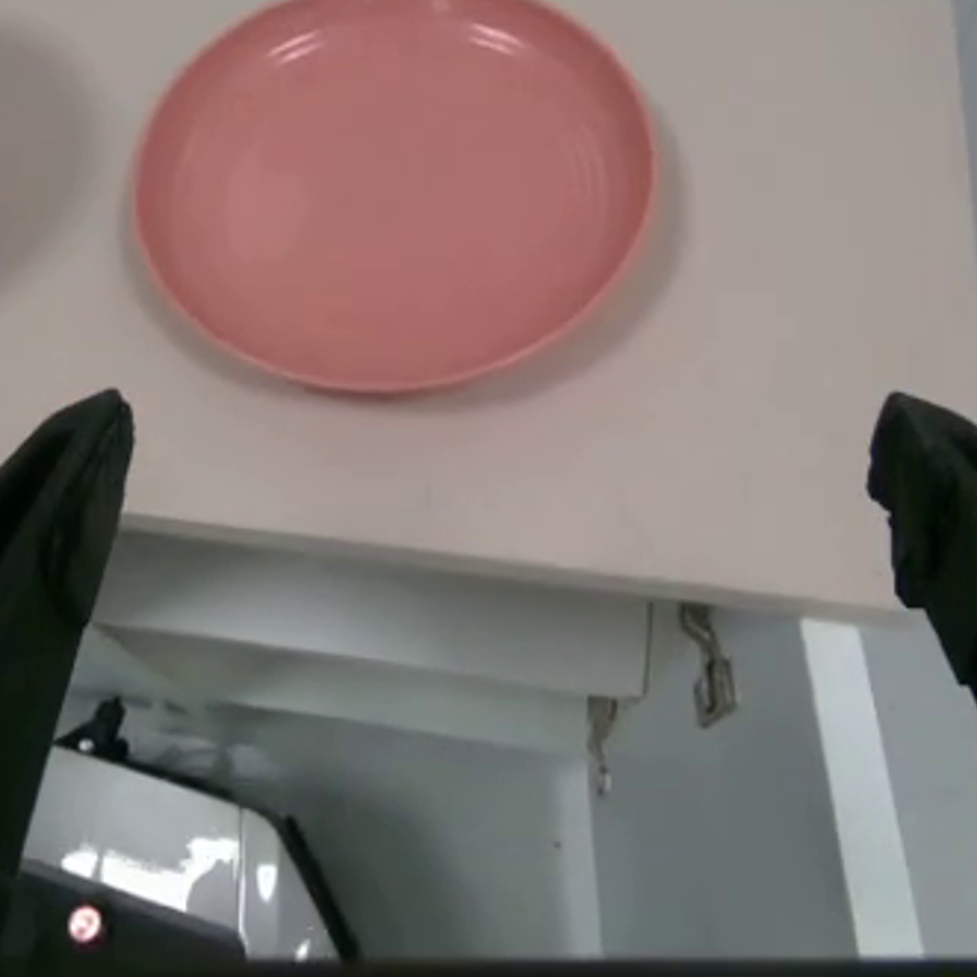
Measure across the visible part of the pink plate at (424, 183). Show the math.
Real size ≈ 17.4 cm
Edge pixels: (134, 183), (653, 183)
Size in pixels = 653 - 134 = 519 px
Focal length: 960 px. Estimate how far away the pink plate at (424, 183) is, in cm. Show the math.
Distance from the camera = focal length * real size / size in pixels = 960 * 17.4 / 519 = 32.2 cm
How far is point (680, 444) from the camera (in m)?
0.284
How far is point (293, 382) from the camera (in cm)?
29.4
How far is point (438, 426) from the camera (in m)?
0.293
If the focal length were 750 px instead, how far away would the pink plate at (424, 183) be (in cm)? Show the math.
Distance from the camera = focal length * real size / size in pixels = 750 * 17.4 / 519 = 25.1 cm
